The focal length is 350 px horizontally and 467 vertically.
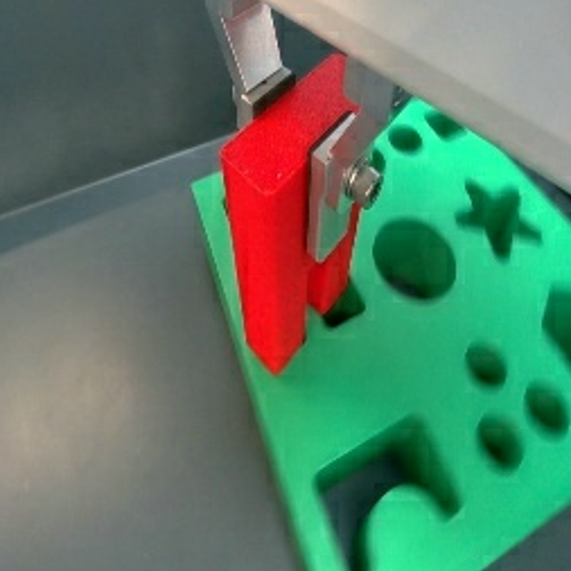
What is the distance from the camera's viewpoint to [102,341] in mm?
255

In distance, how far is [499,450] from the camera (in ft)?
0.630

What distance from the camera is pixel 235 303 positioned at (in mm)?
213

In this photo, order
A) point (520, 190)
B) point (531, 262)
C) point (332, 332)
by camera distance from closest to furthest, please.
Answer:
point (332, 332)
point (531, 262)
point (520, 190)

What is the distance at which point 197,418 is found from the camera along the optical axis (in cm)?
23.1

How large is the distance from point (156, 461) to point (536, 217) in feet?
0.924

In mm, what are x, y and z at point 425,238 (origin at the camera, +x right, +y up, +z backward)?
(98, 25, -249)

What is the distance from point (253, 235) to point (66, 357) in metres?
0.196

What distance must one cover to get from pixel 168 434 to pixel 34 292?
0.149 m

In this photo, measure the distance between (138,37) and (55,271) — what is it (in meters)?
0.160

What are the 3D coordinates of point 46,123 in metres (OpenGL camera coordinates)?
(-0.201, 0.103, -0.289)

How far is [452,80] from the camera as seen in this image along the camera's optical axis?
0.067 m

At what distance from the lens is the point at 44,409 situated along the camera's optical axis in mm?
232

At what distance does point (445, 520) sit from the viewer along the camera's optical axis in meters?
0.163

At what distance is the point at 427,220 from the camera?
0.243 m

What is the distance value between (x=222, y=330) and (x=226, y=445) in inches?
2.52

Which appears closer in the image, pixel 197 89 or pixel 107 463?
pixel 107 463

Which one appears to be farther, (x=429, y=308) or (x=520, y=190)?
(x=520, y=190)

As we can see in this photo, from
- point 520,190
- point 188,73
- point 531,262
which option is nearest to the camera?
point 531,262

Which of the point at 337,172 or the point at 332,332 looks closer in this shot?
the point at 337,172

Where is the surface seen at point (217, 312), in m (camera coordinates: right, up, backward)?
(-0.051, -0.015, -0.267)

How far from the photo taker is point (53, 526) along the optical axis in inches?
7.93

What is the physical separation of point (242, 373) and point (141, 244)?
128 millimetres
